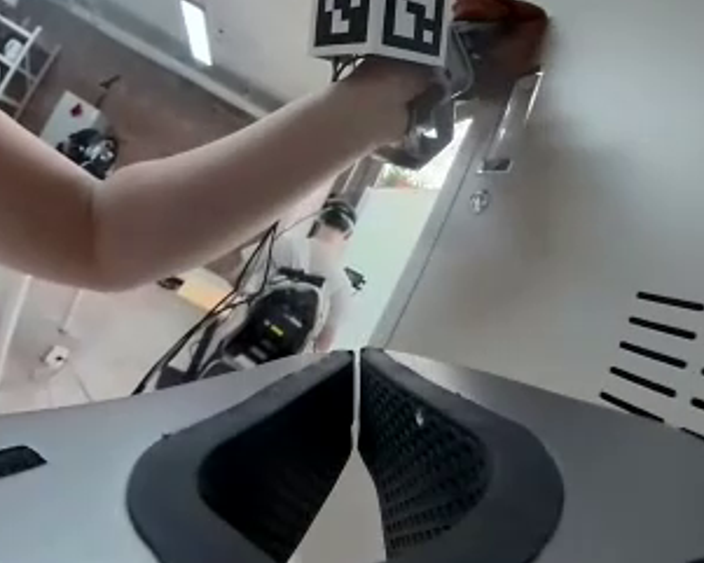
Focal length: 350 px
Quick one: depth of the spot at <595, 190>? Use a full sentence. The distance from the camera to the spot at <595, 190> comes out to 163 millimeters.
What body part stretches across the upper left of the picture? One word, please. Arm
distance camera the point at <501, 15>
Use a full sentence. In this image, the depth of the point at <501, 15> is roughly 243 millimeters.
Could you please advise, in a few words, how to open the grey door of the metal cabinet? Pull gently on its handle.
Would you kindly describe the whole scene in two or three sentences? The view is tilted and shows an indoor room with a light floor, a brick wall and a ceiling light. A bare arm reaches across towards a pale grey surface with dark slots on the right, while a person in a white top and dark cap, with black gear and cables, stands in the background. Two dark gripper fingers with a textured inner surface meet at the bottom of the view.
